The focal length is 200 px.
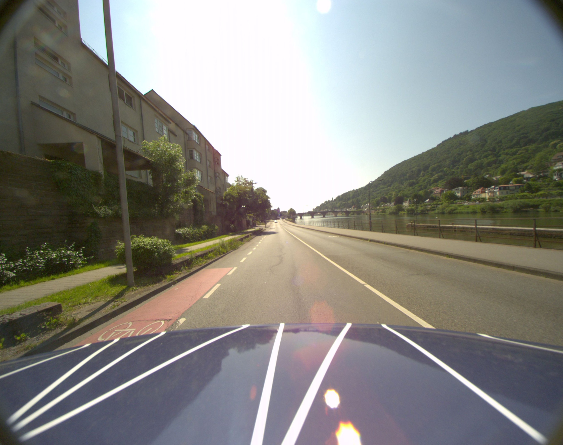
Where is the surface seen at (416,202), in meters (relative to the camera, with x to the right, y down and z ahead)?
(45.53, -7.57, 66.98)

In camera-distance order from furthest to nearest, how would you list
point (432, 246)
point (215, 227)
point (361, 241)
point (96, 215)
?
1. point (215, 227)
2. point (361, 241)
3. point (432, 246)
4. point (96, 215)

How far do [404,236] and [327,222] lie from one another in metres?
20.3

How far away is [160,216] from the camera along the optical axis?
40.3ft

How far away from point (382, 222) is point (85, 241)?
18.6 meters

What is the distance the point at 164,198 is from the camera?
39.6ft

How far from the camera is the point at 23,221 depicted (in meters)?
6.40

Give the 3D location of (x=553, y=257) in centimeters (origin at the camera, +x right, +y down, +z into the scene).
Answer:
(853, 102, 622)

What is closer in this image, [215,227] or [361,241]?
[361,241]

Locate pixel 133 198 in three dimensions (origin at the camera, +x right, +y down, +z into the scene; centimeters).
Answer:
(-822, -144, 1089)

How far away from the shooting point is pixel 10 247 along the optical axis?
238 inches

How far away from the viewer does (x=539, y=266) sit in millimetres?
5602

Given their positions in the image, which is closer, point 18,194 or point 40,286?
point 40,286

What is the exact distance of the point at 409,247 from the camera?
10036 mm

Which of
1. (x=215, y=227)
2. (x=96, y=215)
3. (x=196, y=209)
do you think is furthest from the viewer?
(x=215, y=227)

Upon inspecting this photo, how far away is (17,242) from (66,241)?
143 centimetres

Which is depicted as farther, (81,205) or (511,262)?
(81,205)

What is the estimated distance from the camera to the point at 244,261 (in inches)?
361

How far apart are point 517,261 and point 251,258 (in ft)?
31.3

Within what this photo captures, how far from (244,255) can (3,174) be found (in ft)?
28.0

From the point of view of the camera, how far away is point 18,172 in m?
6.35

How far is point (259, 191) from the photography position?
3493cm

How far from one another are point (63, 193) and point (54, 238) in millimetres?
1728
